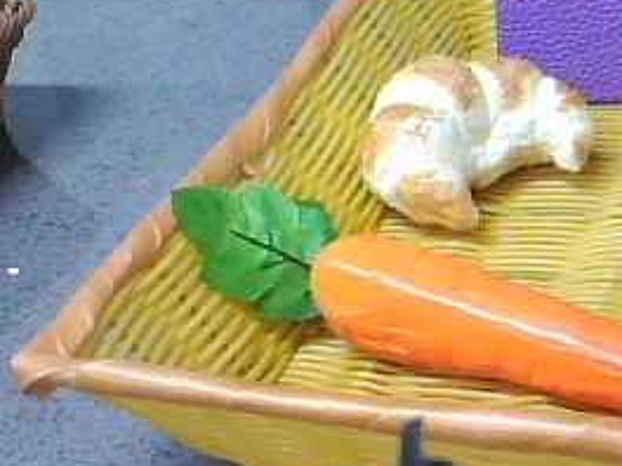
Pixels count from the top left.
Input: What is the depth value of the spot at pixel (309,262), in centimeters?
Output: around 40.4 centimeters
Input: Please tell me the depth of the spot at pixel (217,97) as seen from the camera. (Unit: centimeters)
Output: around 64.3 centimeters
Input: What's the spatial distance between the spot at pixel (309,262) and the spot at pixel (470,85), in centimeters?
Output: around 11.9 centimeters
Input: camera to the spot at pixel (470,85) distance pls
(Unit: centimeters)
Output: around 47.4 centimeters
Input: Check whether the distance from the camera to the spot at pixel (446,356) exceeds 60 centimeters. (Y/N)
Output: N
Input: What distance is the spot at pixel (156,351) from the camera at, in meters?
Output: around 0.362 meters
